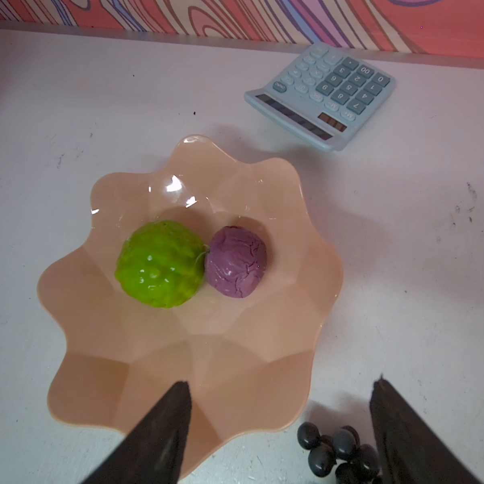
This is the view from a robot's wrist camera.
Question: Along the approach axis only, how far from the fingertips to the purple ball @ (235, 261), in metres? A rough figure will do.
Answer: 0.13 m

Question: how much left or right till im lined up with the green ball @ (160, 266)
I need it in metres. A rough figure will do.
Answer: 0.09 m left

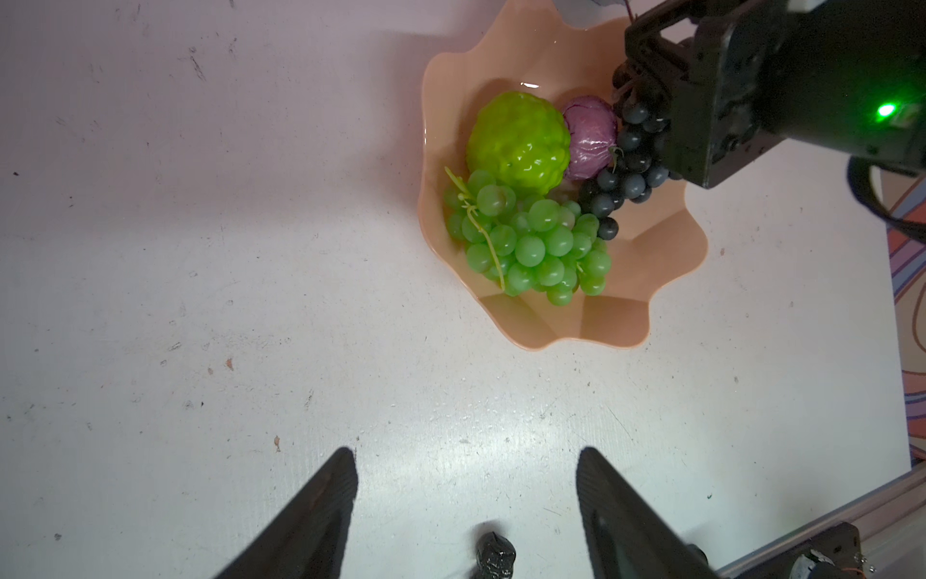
Question: Along the approach axis only, how far from the fingertips to the wide peach-pink scalloped fruit bowl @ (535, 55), in metres? A rough figure will do.
Answer: 0.25 m

Question: how much left or right till im lined up with the wide peach-pink scalloped fruit bowl
I need it in metres. A rough figure will do.
Answer: 0.06 m right

